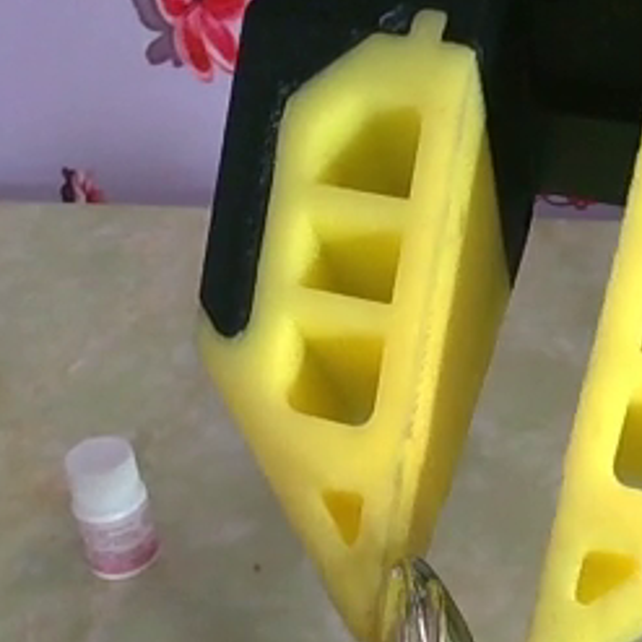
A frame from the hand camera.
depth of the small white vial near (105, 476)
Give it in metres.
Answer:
approximately 0.376 metres
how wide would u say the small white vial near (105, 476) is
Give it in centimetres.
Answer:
approximately 2.6 centimetres
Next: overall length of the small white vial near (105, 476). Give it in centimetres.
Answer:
approximately 5.7 centimetres
